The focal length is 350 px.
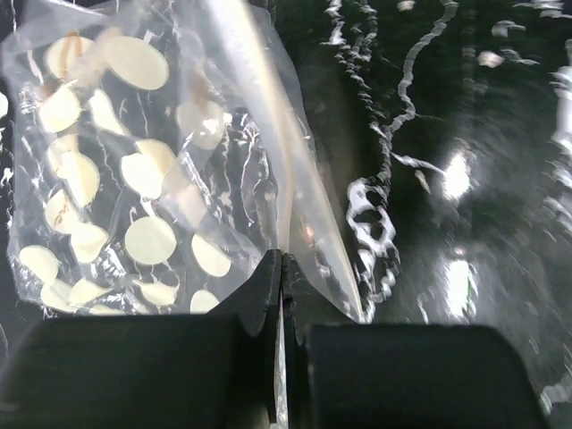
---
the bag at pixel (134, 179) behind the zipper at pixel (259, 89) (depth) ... 48 millimeters.
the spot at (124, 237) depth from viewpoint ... 264 millimeters.
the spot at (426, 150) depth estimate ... 182 millimeters.
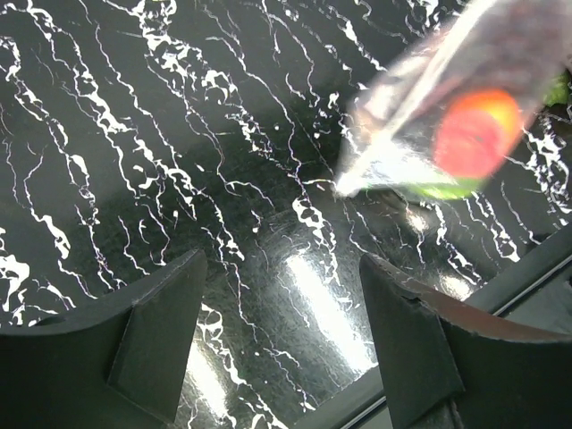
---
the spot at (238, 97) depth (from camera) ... 421 millimeters.
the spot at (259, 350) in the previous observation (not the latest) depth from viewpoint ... 44 millimeters.
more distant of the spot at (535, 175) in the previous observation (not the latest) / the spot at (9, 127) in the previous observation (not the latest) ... The spot at (9, 127) in the previous observation (not the latest).
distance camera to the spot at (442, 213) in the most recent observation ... 419 millimeters.
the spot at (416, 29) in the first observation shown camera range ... 173 millimeters.
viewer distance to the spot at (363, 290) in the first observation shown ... 209 millimeters.
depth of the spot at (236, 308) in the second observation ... 375 millimeters.
